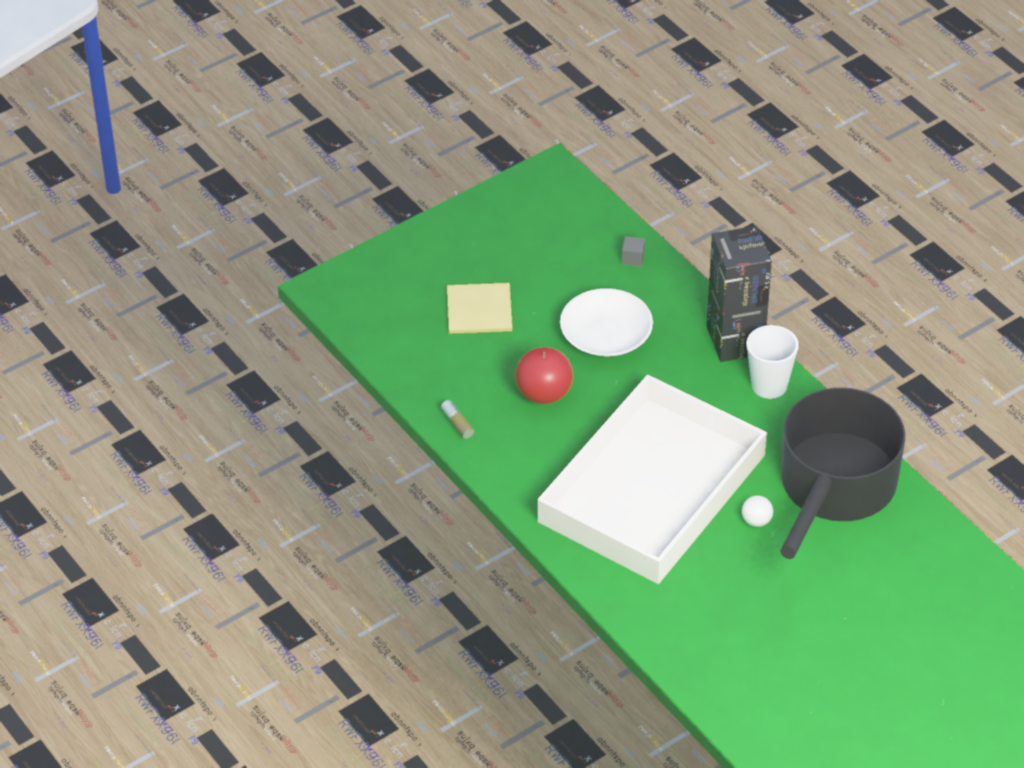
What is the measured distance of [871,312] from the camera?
18.022ft

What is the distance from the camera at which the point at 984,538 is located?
420.2 cm

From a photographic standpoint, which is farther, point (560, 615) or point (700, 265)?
point (700, 265)

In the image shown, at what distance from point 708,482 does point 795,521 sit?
0.725 ft

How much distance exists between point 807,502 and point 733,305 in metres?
0.370

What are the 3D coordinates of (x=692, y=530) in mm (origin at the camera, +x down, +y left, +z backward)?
(202, -249, -4179)

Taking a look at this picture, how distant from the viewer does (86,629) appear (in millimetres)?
5018

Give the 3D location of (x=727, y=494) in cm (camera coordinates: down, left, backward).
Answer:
(15.5, -30.2, -424.2)

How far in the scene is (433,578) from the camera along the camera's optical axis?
200.20 inches

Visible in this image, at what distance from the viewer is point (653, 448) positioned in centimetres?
431.5

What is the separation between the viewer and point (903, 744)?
3967 millimetres

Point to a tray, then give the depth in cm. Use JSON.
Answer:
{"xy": [652, 478], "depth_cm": 427.7}

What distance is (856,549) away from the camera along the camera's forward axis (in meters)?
4.190

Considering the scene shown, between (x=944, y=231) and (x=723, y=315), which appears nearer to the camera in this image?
(x=723, y=315)

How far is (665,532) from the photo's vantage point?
4.210 metres

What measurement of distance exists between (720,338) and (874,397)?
26.6 centimetres

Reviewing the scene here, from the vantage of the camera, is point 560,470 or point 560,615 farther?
point 560,615

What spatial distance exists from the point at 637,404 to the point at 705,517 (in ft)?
0.764

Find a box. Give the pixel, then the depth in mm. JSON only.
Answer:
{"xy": [737, 290], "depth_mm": 4324}
